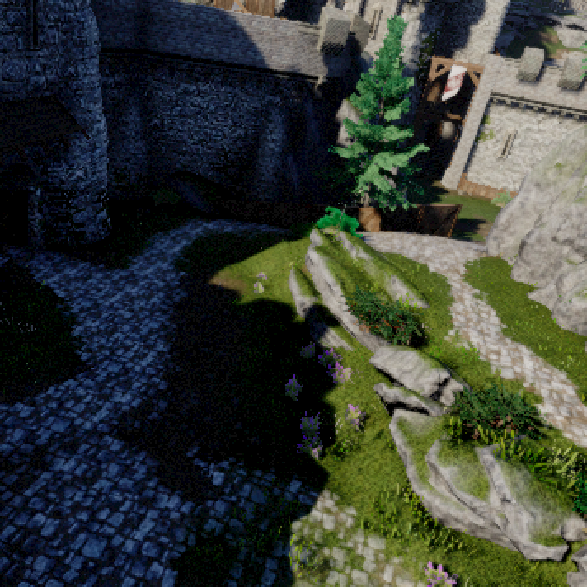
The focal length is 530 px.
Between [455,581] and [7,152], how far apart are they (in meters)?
18.6

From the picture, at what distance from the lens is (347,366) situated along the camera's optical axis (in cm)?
1784

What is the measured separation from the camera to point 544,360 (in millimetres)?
17432

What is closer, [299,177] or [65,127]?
[65,127]

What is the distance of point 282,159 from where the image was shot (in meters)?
30.8

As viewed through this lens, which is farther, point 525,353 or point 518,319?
point 518,319

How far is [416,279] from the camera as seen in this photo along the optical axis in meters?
21.1

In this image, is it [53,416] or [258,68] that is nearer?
[53,416]

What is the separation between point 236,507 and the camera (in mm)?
12609

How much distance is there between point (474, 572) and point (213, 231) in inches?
750

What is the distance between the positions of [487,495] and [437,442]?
1619 mm

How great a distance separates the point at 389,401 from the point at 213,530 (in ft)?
19.2

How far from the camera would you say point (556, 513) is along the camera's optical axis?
1214 centimetres

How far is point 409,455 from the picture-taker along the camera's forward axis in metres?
14.0

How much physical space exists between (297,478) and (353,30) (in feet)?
86.2

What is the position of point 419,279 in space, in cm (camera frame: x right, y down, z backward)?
(470, -65, -2093)

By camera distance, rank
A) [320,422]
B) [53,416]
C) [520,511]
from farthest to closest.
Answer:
[320,422] → [53,416] → [520,511]

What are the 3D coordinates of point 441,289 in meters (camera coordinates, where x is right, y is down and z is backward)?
(5.43, -0.27, -20.75)

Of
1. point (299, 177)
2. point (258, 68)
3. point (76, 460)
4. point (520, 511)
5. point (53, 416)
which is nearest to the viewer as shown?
point (520, 511)

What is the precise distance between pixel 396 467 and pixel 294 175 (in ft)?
66.4

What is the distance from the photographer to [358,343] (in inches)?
735

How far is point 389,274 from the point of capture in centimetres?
2051

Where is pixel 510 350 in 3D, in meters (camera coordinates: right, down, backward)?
(6.61, 1.66, -17.53)
